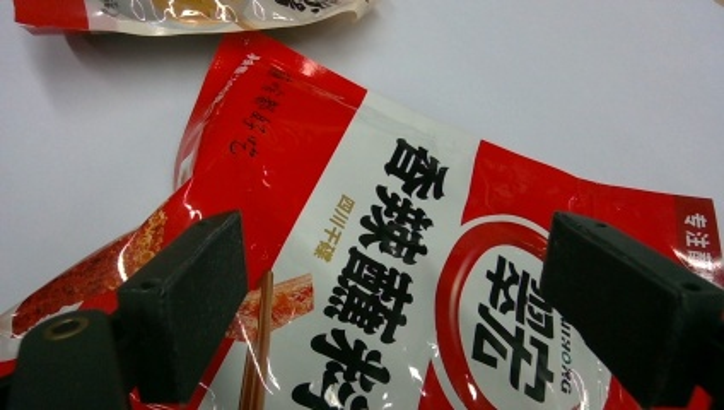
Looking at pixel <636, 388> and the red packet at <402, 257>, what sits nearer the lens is pixel <636, 388>.
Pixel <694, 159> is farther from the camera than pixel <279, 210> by 8 centimeters.
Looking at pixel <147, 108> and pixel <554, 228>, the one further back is pixel <147, 108>.
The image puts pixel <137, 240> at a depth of 10 centimeters.
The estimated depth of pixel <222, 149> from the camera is 12 centimeters.
